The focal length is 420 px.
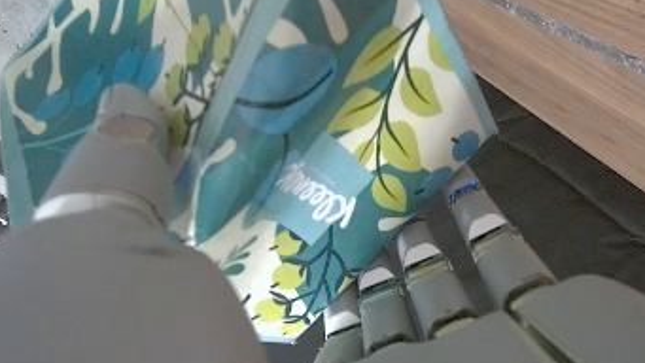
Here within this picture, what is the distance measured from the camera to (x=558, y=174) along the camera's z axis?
60.0cm

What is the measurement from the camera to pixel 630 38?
12.60 inches

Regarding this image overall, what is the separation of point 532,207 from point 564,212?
1.90 inches

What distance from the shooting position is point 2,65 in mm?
798

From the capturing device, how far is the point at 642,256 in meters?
0.479

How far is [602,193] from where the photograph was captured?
1.787ft

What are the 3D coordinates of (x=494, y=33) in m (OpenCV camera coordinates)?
(0.230, -0.178, 0.562)

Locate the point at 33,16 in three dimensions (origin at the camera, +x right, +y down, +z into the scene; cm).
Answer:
(-44.9, -23.2, 77.9)

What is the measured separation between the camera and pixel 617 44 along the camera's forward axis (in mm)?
338

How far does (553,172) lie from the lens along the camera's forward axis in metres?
0.609

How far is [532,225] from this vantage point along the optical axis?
0.594 meters

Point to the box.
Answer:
[278,138]
